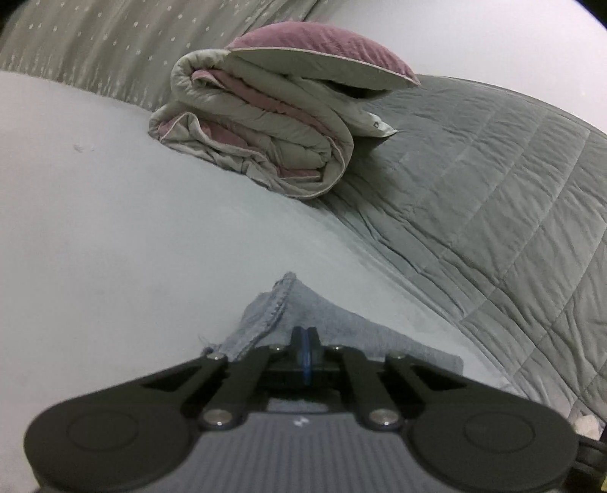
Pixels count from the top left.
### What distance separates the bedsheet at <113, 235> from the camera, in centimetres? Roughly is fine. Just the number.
18

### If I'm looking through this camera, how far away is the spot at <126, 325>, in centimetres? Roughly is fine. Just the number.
12

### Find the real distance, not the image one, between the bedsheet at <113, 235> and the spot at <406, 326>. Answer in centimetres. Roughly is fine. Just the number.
31

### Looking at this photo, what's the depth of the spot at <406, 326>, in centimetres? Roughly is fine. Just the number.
32

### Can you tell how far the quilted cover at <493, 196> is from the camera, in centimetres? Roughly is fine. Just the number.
48

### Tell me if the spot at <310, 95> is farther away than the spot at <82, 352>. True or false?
true

